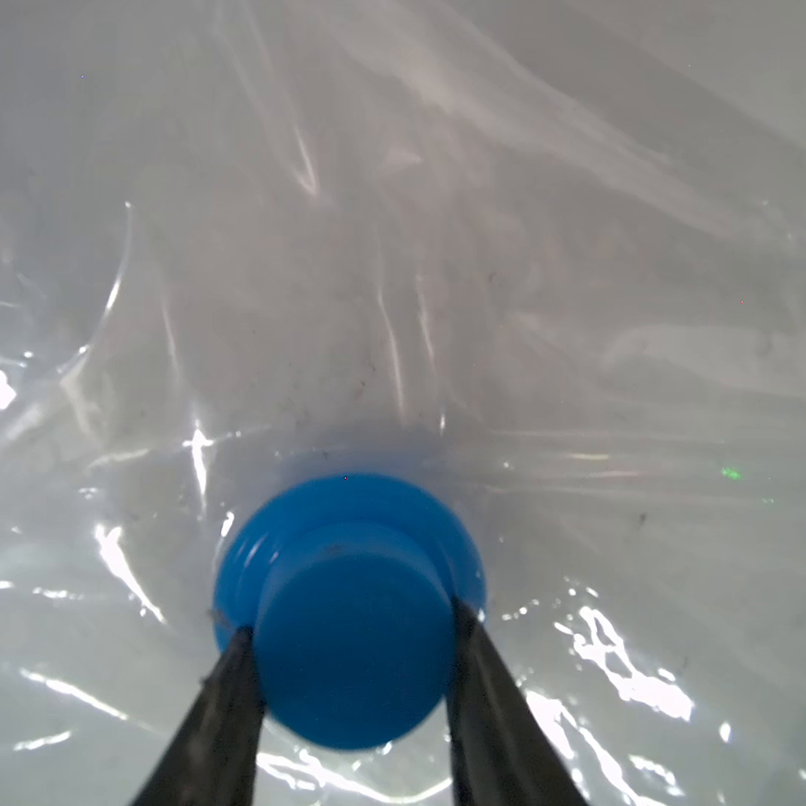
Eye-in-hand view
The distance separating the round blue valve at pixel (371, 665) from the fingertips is 1.4 centimeters.
